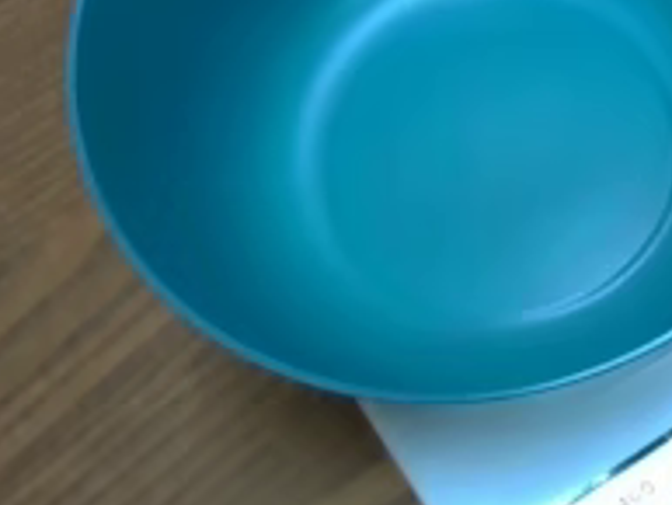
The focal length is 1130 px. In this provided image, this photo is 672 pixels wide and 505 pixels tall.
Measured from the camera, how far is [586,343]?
0.872 feet

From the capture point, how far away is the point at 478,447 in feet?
0.958

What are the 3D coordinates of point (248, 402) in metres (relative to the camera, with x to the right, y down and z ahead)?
(-0.023, 0.043, 0.335)

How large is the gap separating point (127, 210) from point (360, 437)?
0.339ft

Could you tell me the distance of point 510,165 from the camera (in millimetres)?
301

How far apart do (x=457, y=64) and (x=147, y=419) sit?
0.437 feet

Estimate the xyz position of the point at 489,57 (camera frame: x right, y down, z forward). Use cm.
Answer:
(4.2, -5.3, 31.2)

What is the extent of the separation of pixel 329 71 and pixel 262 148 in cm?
2.9

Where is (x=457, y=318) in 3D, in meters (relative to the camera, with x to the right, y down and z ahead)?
(0.031, 0.017, 0.290)

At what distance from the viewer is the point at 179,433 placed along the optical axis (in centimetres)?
33.8

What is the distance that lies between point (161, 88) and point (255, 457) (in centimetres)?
10.5

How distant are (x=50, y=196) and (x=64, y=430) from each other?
7.5 centimetres

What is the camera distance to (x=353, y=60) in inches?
12.63

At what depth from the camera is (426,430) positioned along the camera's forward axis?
29.8 cm

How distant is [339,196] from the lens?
309 millimetres

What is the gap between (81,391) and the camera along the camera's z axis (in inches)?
13.84

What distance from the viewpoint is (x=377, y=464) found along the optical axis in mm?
318
